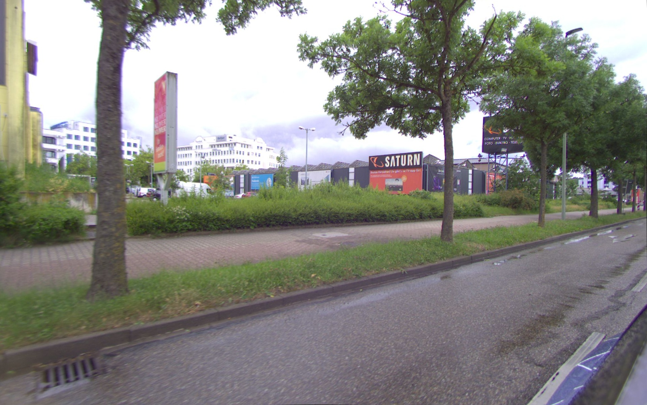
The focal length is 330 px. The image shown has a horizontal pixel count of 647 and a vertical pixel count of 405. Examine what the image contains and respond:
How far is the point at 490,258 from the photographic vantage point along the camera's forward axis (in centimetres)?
887

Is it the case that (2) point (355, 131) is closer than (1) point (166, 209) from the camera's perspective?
No

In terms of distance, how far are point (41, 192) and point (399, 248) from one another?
615 inches

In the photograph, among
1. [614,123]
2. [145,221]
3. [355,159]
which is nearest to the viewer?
[145,221]

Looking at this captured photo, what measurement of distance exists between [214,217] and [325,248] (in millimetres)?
4490

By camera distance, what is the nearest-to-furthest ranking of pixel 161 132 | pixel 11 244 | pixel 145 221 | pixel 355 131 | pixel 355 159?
pixel 11 244 → pixel 145 221 → pixel 161 132 → pixel 355 131 → pixel 355 159

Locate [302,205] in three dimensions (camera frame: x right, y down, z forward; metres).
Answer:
(-0.71, 0.28, 13.72)

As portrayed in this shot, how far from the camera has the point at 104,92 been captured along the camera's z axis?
4.06 m

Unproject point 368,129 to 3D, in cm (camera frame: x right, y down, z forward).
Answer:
(193, -259, 1306)

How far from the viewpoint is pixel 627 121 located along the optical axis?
64.6 ft

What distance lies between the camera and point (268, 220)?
12.5 metres

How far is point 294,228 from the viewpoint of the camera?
1255 cm

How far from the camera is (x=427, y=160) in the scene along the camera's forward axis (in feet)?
137

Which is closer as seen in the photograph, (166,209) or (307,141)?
(166,209)

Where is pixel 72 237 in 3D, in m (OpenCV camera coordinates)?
(-6.40, 0.98, 8.68)

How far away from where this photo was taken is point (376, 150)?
1697 inches

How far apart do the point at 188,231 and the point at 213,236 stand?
1.09 meters

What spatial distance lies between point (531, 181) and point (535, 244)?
26093 mm

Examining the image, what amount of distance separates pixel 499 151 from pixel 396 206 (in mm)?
24384

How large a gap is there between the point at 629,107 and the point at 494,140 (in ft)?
44.0

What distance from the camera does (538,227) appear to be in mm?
14467

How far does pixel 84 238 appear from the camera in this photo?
29.0 ft

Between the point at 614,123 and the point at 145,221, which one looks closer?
the point at 145,221
